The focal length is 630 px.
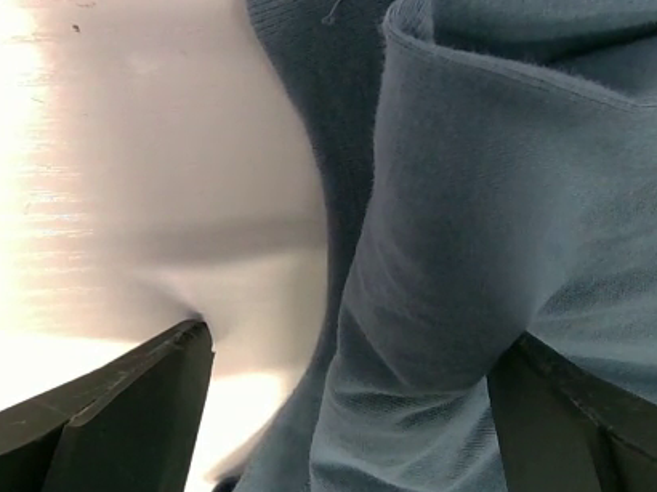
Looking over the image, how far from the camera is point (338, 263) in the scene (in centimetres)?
14.0

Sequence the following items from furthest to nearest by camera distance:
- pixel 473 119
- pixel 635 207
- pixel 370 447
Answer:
pixel 370 447 > pixel 635 207 > pixel 473 119

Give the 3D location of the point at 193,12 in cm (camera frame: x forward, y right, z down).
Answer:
(10.2, -2.1, -3.7)

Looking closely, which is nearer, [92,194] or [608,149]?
[608,149]

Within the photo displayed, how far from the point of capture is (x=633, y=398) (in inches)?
3.56

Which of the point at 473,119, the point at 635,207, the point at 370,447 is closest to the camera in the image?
the point at 473,119

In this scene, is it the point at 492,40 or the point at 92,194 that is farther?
the point at 92,194

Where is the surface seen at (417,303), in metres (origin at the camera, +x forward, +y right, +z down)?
(0.109, 0.016, 0.010)

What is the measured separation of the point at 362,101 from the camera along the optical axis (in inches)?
4.34

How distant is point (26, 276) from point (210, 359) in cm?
4.6

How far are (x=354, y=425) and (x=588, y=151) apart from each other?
0.251 feet

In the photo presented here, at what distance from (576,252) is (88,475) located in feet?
0.298

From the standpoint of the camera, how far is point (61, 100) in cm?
10.9

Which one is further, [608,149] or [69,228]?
[69,228]

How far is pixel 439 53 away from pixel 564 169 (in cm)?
2.9

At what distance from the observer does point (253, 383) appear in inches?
6.63

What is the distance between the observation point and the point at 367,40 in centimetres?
10.2

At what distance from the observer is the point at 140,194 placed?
0.124m

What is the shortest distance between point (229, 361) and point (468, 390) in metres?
0.064

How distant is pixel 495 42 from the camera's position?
9.0 centimetres

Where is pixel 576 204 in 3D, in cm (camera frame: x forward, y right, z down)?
(10.4, 4.2, -0.7)

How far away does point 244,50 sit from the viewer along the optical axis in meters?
0.107
